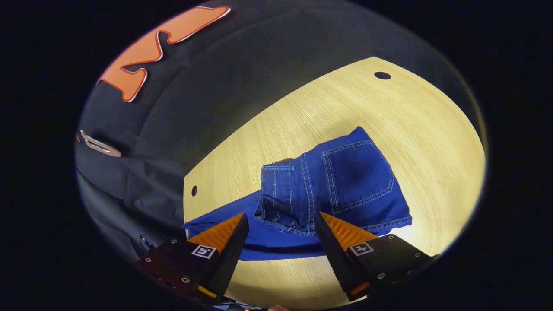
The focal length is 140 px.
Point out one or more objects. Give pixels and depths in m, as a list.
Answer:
- jeans [337,190]: 0.205 m
- pale wooden table [345,108]: 0.286 m

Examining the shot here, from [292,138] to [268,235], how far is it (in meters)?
0.254

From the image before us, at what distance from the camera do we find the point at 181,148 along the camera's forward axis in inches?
17.31

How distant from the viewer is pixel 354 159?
0.693ft

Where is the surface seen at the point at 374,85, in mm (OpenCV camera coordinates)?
(272, -234, 261)

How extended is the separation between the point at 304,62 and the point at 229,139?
1.300ft

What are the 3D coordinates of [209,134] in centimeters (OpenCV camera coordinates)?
(-24.3, -10.0, 44.2)

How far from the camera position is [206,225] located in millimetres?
358

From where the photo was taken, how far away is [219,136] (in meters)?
0.473

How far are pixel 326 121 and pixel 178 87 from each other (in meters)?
0.387

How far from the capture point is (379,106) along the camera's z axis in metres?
0.236

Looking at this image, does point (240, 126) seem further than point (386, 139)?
Yes

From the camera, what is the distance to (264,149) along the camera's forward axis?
37.0 cm

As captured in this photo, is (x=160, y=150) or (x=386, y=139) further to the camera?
(x=160, y=150)

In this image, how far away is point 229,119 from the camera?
0.419 meters

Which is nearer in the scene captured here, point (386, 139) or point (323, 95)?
point (386, 139)

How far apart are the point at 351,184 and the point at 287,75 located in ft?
1.205

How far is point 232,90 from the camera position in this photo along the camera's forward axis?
321mm
